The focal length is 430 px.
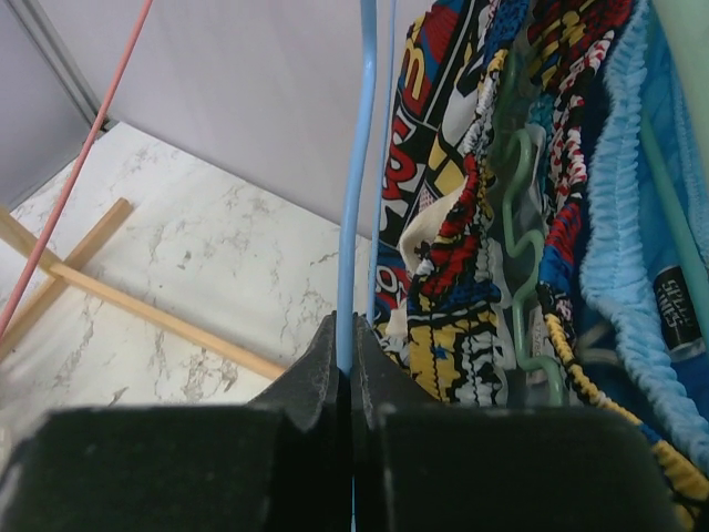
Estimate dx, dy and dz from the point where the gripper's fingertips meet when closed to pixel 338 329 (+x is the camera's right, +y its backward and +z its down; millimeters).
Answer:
(-2, 25, -3)

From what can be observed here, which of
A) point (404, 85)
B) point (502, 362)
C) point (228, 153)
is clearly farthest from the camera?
point (228, 153)

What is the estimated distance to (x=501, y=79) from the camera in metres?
0.181

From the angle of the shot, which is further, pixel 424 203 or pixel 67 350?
pixel 67 350

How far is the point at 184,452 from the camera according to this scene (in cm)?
3.2

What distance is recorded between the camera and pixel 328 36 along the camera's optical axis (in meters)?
0.403

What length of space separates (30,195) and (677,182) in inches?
32.70

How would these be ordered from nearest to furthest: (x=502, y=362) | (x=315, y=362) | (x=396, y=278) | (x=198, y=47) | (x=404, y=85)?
(x=315, y=362), (x=502, y=362), (x=404, y=85), (x=396, y=278), (x=198, y=47)

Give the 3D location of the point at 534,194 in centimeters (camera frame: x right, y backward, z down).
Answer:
(7.3, -17.2, -2.9)

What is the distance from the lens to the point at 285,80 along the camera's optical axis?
479 millimetres

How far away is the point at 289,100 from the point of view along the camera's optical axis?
50.3 centimetres

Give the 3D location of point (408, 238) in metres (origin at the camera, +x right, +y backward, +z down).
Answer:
(0.023, -0.181, -0.012)

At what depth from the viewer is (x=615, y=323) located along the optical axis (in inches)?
5.36

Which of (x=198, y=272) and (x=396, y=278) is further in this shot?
(x=198, y=272)

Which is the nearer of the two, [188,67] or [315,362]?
[315,362]

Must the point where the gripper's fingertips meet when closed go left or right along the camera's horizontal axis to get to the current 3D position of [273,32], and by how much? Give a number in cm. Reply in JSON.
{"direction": "left", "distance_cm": 7.8}

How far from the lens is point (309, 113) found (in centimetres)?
50.2

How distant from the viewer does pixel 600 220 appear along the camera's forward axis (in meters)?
0.152

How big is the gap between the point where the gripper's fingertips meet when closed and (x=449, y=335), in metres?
0.043

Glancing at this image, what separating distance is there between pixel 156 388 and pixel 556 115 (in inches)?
20.37

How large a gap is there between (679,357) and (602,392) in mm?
72

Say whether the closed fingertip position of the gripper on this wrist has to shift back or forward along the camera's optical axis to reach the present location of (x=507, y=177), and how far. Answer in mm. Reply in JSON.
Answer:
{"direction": "forward", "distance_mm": 39}

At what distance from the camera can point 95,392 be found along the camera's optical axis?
0.518m

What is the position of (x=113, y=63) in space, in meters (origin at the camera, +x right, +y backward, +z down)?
(-0.351, -0.630, -0.299)

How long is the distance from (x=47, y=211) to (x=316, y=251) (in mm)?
419

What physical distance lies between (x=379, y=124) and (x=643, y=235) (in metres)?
0.325

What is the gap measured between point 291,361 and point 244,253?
0.177 metres
